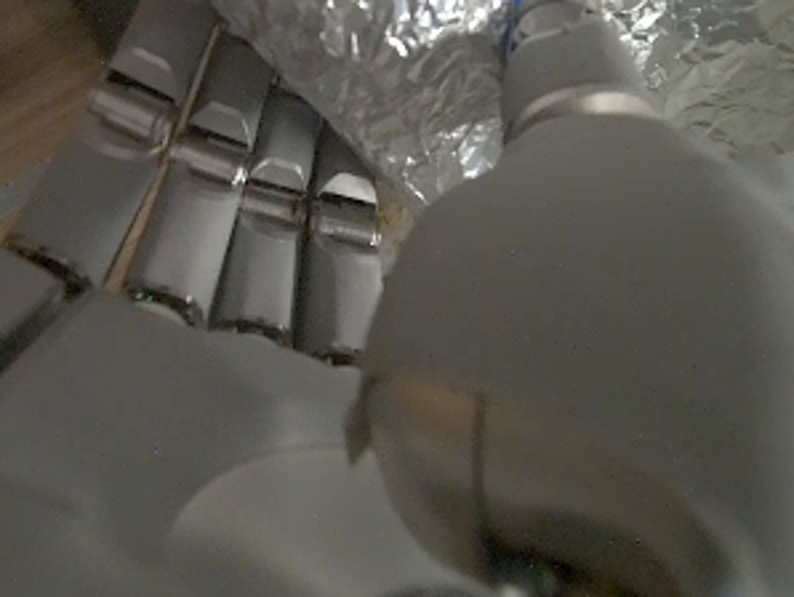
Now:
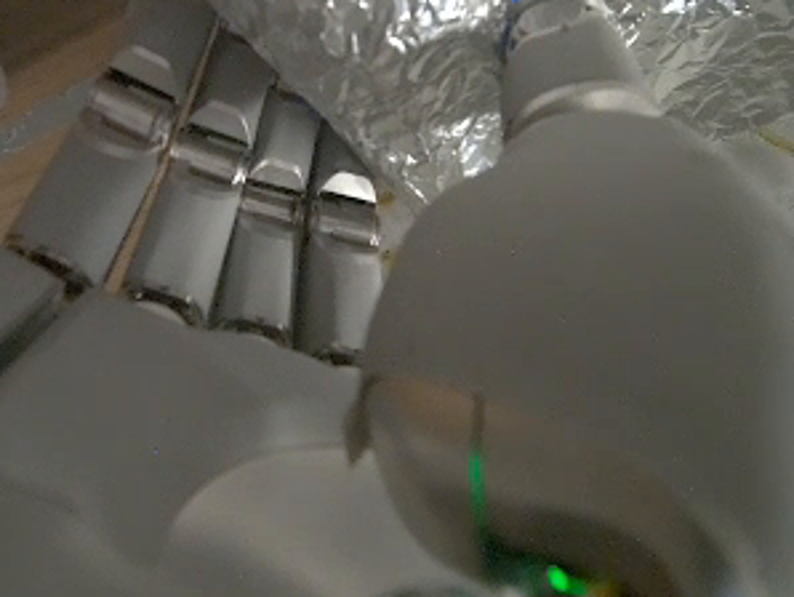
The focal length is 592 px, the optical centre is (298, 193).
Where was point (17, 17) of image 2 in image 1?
[1, 92]
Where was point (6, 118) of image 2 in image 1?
out of view
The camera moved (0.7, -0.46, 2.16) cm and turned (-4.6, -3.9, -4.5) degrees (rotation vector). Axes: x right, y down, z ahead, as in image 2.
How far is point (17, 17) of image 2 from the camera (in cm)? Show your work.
In image 1: (1, 92)
Lens distortion: small, but non-square pixels can throw off triangulation
Depth ≈ 24.5 cm
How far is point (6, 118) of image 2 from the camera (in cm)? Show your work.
In image 1: out of view, so can't triangulate
Depth ≈ 27.9 cm
